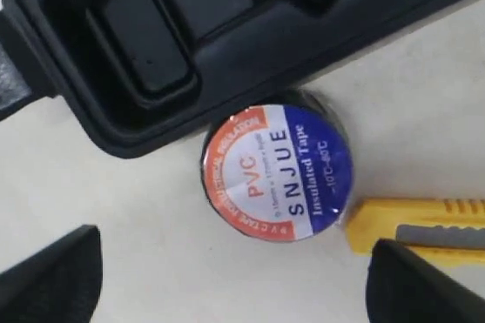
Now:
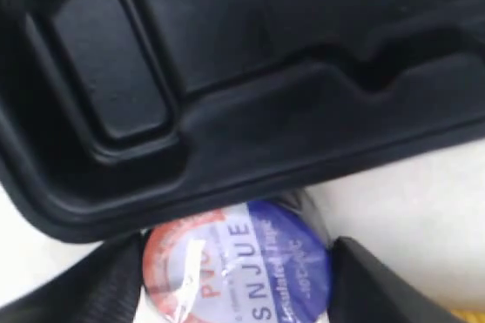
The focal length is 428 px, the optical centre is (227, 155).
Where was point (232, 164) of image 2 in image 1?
[230, 84]
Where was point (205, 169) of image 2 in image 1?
[212, 90]
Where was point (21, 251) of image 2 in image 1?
[93, 196]
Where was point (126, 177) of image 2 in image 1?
[161, 112]
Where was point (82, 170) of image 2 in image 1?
[131, 115]
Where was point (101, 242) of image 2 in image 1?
[148, 158]
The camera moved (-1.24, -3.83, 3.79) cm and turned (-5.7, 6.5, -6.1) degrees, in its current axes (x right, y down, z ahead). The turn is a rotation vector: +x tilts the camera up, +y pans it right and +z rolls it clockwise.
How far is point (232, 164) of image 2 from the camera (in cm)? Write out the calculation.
Match in image 1: (230, 84)
Lens distortion: small
Corrected for the turn = (230, 84) rotated by (5.7, -6.5, 6.1) degrees = (191, 37)
Shift in y = 37 - 164 = -127 px
Pixels from centre = 37 - 155 = -118 px
Depth = (focal length · move down - pixels from centre · move ahead) / shift = (428 · (-3.83) - (-118) · 3.79) / (-127) = (-1639.24 - (-447.22)) / (-127) = -1192.02 / (-127) = 9.4 cm
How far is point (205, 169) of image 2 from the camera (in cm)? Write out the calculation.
Match in image 1: (212, 90)
Lens distortion: small
Corrected for the turn = (212, 90) rotated by (5.7, -6.5, 6.1) degrees = (172, 41)
Shift in y = 41 - 169 = -128 px
Pixels from centre = 41 - 155 = -114 px
Depth = (focal length · move down - pixels from centre · move ahead) / shift = (428 · (-3.83) - (-114) · 3.79) / (-128) = (-1639.24 - (-432.06)) / (-128) = -1207.18 / (-128) = 9.4 cm
